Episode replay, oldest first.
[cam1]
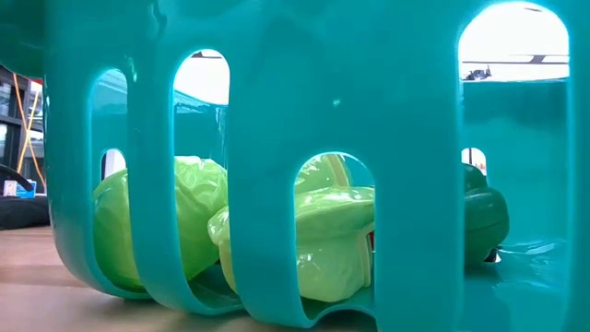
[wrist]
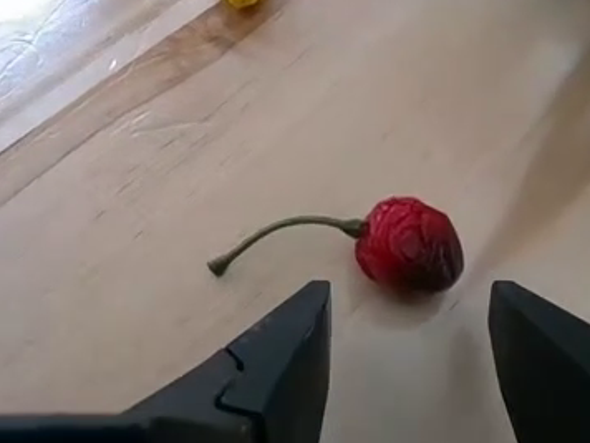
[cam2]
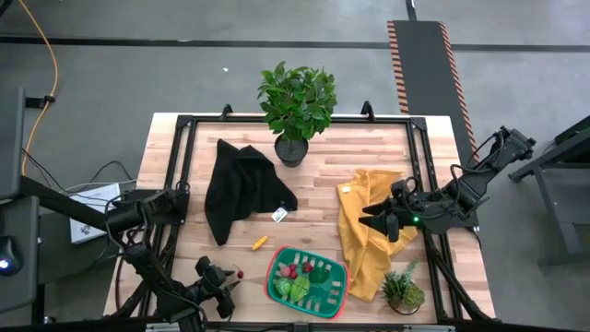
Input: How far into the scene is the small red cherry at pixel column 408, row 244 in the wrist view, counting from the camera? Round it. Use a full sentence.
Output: The depth at the small red cherry at pixel column 408, row 244 in the wrist view is 0.11 m.
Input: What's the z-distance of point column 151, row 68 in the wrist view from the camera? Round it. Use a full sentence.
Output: The distance between the lens and point column 151, row 68 in the wrist view is 0.15 m.
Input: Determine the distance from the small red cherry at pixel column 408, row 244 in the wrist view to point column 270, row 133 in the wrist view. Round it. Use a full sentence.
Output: The actual distance between the small red cherry at pixel column 408, row 244 in the wrist view and point column 270, row 133 in the wrist view is close to 0.05 m.
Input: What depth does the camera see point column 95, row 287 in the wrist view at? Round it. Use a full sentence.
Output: Point column 95, row 287 in the wrist view sits 0.12 m from the camera.
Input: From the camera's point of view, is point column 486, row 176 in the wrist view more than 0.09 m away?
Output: yes
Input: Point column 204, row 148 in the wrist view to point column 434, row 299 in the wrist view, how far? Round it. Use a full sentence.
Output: The actual distance between point column 204, row 148 in the wrist view and point column 434, row 299 in the wrist view is close to 0.07 m.
